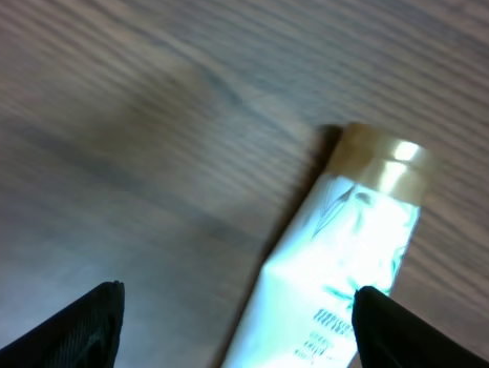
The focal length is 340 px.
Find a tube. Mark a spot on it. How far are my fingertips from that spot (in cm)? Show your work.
Where the fingertips would meet: pixel (238, 302), depth ≈ 9.5 cm
Tube: pixel (337, 256), depth ≈ 16.9 cm
Forward = object depth - fingertip depth = 16.9 - 9.5 = 7.4 cm
Right of the fingertips ≈ 4.9 cm
Down from the fingertips ≈ 0.4 cm
Straight-line distance = sqrt(forward^2 + right^2 + down^2) = sqrt(7.4^2 + 4.9^2 + 0.4^2) = 8.9 cm
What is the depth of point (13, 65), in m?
0.17
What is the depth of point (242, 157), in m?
0.19
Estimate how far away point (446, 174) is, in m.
0.21
